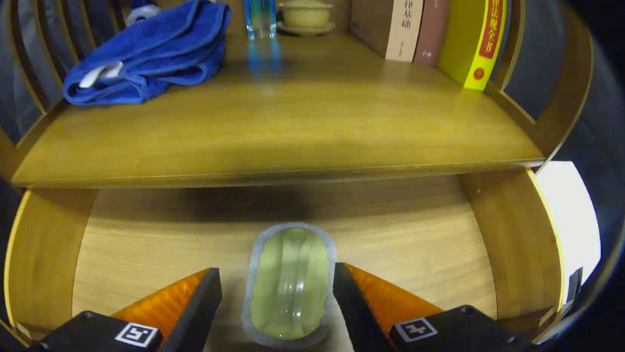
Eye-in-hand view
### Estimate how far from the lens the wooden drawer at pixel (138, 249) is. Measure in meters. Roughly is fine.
around 0.22 meters

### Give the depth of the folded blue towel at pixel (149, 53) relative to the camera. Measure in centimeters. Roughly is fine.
around 16 centimeters

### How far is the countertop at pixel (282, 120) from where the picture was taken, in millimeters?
around 172 millimeters

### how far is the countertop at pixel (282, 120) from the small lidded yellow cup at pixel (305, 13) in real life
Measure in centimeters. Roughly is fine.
around 25 centimeters

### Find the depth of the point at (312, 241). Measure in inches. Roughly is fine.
around 8 inches

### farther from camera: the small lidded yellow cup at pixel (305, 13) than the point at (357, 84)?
yes

